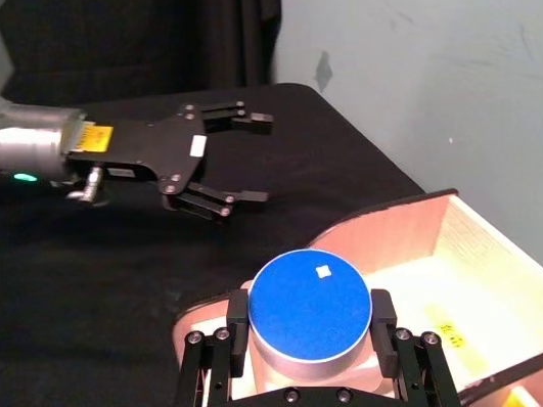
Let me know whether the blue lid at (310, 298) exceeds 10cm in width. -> No.
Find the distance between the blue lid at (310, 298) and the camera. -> 5.8in.
